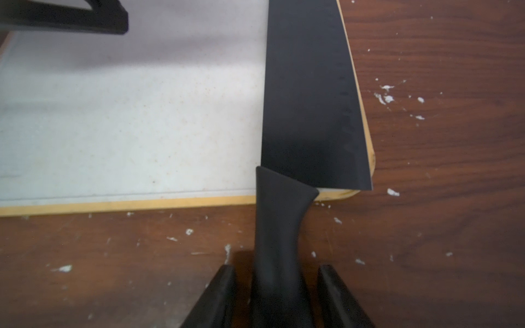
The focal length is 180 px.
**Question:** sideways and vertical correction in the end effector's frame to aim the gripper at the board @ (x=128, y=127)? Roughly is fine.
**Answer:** It's 10 centimetres left and 5 centimetres up in the gripper's frame.

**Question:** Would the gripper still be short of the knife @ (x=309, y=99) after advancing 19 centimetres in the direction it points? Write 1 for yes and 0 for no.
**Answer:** 0

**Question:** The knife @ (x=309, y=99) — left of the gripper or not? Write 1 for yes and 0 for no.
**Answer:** 0

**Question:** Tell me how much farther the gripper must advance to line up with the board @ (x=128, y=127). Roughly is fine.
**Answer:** Still 6 centimetres.

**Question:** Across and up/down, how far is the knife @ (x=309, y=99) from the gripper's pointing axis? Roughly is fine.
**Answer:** It's 3 centimetres right and 7 centimetres up.

